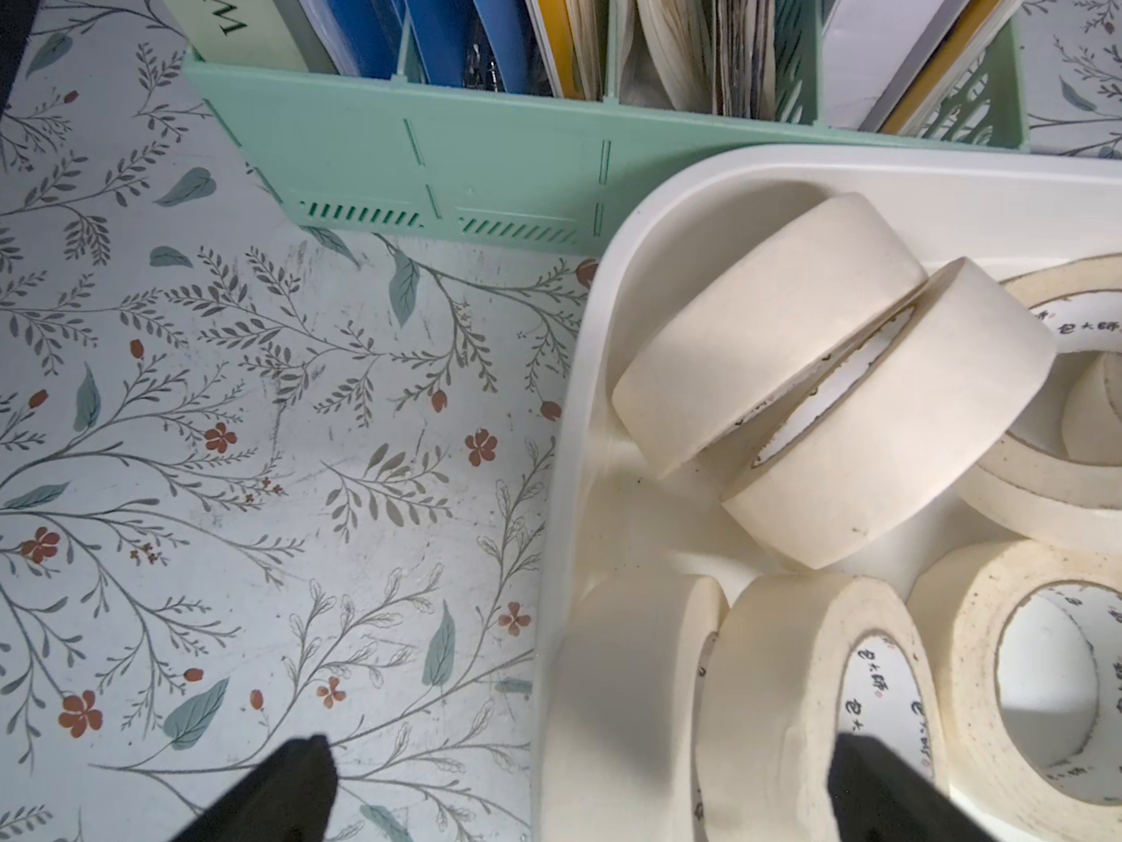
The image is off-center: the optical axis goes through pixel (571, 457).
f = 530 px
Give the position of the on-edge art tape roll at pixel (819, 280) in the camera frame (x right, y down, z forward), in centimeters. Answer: (7.2, -4.9, 15.5)
